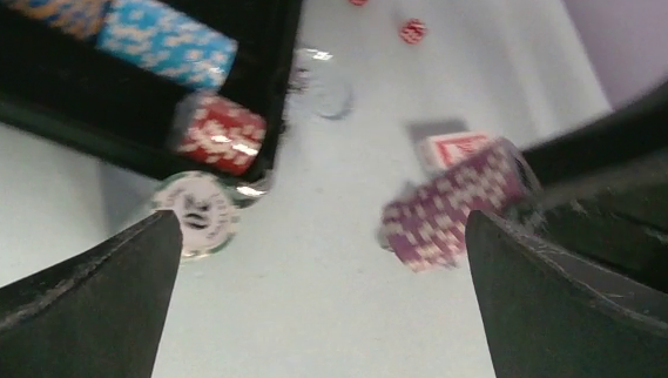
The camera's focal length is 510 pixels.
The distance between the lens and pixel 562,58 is 71.4 cm.
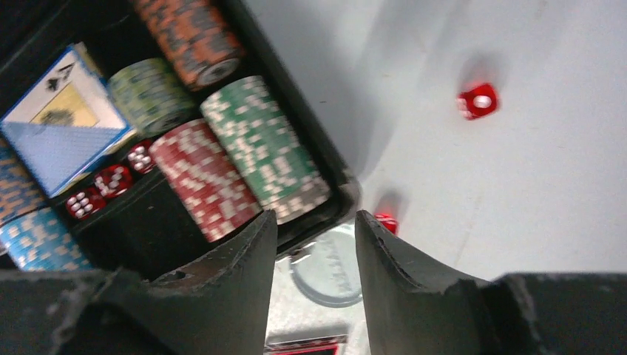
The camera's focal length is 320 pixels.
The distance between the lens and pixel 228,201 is 18.6 cm.
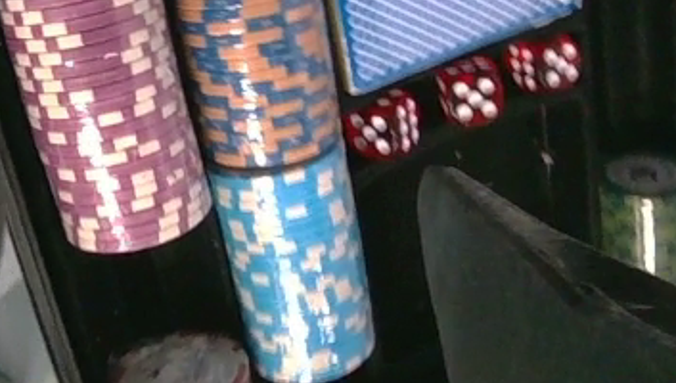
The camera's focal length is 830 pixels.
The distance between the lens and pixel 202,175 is 21.4 cm.
